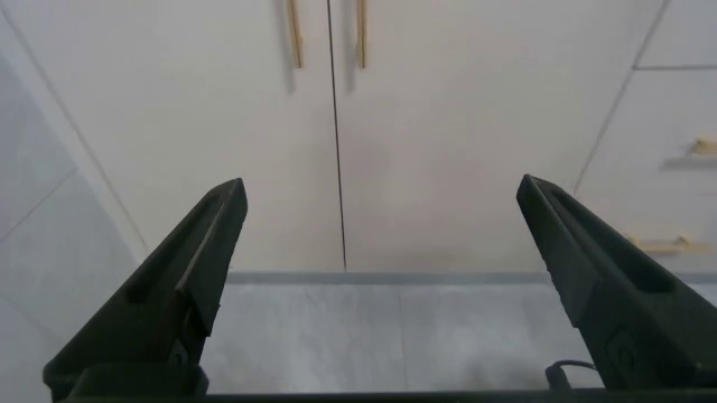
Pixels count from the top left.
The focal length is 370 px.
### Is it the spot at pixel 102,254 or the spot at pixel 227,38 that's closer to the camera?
the spot at pixel 227,38

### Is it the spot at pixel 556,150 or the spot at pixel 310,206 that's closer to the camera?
the spot at pixel 556,150

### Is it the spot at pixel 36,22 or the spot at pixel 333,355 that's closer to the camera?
the spot at pixel 36,22

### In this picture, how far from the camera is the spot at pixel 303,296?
0.907 metres

